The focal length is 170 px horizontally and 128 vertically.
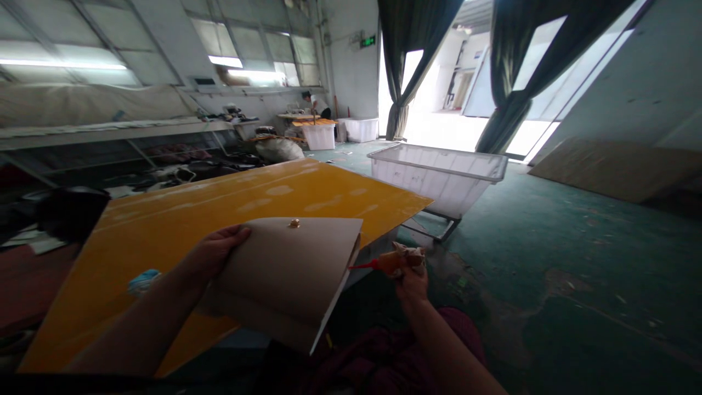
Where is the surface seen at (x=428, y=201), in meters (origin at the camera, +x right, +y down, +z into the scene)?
(0.299, 0.013, 0.710)

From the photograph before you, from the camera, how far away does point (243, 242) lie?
0.292 m

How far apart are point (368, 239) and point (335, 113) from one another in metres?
6.439

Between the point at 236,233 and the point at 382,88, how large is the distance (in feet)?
17.835

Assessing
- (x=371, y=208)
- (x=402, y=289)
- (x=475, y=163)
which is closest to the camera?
(x=402, y=289)

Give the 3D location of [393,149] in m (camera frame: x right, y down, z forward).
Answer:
(0.316, -0.546, 1.433)

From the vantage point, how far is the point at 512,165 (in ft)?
10.521

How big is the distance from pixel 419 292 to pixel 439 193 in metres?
0.790

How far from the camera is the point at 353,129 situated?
4.450 meters

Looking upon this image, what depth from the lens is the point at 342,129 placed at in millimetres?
4472

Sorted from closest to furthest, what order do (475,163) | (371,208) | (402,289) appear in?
1. (402,289)
2. (371,208)
3. (475,163)

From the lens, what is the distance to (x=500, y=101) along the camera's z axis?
2654 mm

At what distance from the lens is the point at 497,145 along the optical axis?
3.059 m

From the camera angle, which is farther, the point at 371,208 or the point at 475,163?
the point at 475,163

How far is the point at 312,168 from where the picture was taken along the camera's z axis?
1072 millimetres

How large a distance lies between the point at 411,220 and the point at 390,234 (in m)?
0.700

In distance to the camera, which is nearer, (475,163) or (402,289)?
(402,289)

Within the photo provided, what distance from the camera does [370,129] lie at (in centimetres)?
462.2

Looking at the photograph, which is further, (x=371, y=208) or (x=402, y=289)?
(x=371, y=208)

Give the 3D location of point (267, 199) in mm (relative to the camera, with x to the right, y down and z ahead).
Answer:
(-379, -1, 760)

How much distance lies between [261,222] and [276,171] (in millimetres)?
809

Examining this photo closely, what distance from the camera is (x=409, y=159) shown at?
4.615 feet

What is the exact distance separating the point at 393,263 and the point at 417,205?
0.353 m
